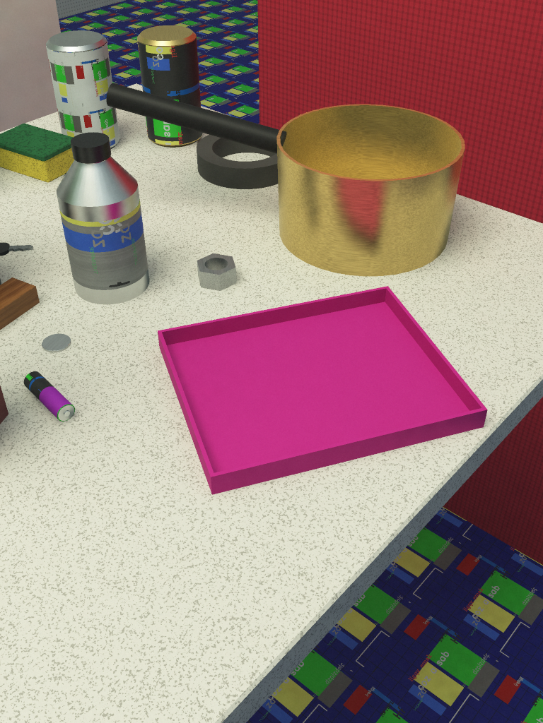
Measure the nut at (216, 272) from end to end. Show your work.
Actual size ~ 3.3 cm
Endpoints: (198, 272), (235, 272)
Size in the image = 235 - 198 = 37 px
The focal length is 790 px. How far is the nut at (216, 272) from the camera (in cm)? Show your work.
Depth = focal length * actual size / size in the image = 790 * 3.3 / 37 = 70.5 cm
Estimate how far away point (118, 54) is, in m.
3.62
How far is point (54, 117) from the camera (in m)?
1.01
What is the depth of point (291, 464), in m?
0.52
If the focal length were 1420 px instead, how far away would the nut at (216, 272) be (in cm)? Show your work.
Depth = focal length * actual size / size in the image = 1420 * 3.3 / 37 = 126.6 cm
